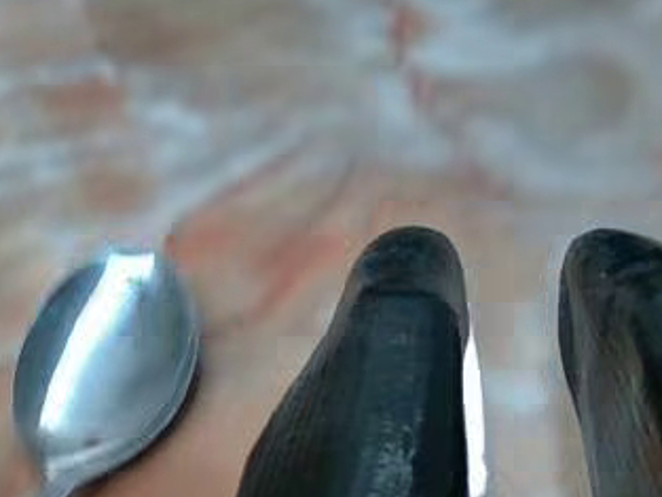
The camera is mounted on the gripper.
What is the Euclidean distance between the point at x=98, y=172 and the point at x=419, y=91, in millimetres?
112 mm
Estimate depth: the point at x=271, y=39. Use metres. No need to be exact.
0.35 m
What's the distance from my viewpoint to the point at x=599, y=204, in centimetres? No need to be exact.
23 cm
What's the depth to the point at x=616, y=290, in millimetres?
79 mm
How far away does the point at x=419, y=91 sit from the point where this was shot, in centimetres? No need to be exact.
30 cm
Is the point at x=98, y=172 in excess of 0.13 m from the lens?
yes
